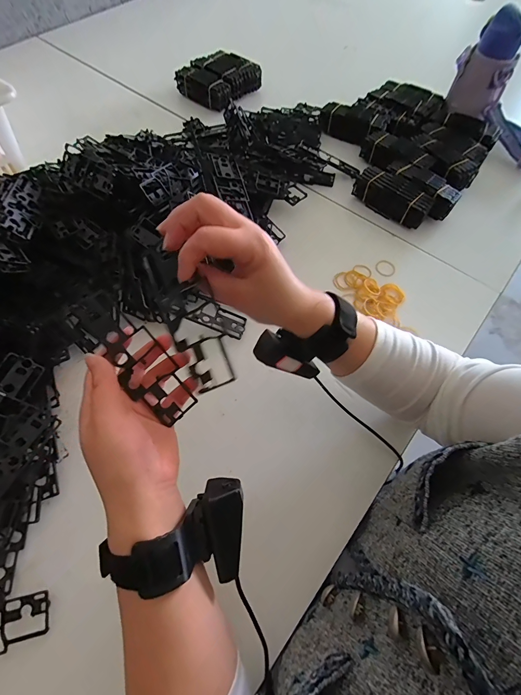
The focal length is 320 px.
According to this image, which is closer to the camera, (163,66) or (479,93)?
(479,93)

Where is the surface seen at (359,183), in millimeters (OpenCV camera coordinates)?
(168, -278, 550)

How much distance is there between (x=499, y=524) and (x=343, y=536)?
21.2 centimetres

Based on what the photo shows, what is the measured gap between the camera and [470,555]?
0.652 feet

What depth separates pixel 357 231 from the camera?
1.814 ft

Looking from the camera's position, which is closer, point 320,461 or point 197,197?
point 197,197

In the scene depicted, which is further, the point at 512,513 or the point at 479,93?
the point at 479,93

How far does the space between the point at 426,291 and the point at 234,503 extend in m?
0.496

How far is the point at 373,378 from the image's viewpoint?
0.315 meters

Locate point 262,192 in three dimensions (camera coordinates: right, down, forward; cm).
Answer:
(0.3, -24.2, 50.6)

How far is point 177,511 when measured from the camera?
237 millimetres

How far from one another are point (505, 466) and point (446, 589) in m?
0.088

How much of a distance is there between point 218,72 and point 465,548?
87.6cm

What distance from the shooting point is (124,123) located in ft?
2.183

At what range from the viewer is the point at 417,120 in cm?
62.8

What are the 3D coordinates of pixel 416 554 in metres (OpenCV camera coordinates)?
(0.112, 0.150, 0.234)

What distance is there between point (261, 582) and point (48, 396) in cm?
31.4

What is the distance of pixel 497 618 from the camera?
171 millimetres

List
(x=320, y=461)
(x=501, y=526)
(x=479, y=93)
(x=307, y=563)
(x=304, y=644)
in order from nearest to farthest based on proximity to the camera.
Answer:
(x=501, y=526) → (x=304, y=644) → (x=307, y=563) → (x=320, y=461) → (x=479, y=93)

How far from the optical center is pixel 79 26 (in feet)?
3.552

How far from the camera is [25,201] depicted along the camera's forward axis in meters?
0.440

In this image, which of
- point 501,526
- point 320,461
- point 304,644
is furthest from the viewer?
point 320,461

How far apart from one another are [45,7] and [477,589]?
136.2cm
